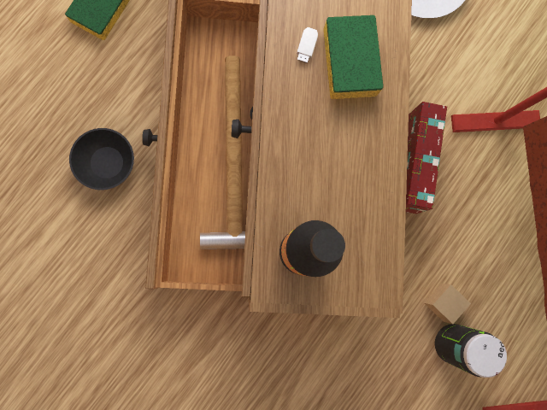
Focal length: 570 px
Q: Which one is closer up, the bottle at (312, 248) or the hammer at (232, 167)?
A. the hammer
B. the bottle
A: B
Q: Which one is closer up, the plug at (307, 44) or the surface at (356, 325)?
A. the surface at (356, 325)
B. the plug at (307, 44)
A: B
Q: Which one is closer up, the surface at (456, 359) or the surface at (519, 182)?
A. the surface at (519, 182)
B. the surface at (456, 359)
A: B
